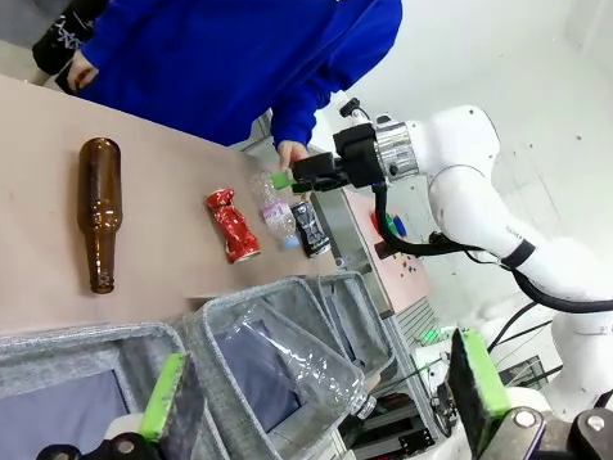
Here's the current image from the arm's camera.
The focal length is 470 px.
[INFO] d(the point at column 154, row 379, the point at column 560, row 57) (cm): 352.4
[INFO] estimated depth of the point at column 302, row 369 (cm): 65.4
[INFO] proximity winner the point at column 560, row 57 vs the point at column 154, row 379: point at column 154, row 379
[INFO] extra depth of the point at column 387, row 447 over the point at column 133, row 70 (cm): 127.1
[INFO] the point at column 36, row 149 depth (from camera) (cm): 48.8
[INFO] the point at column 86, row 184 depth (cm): 50.8
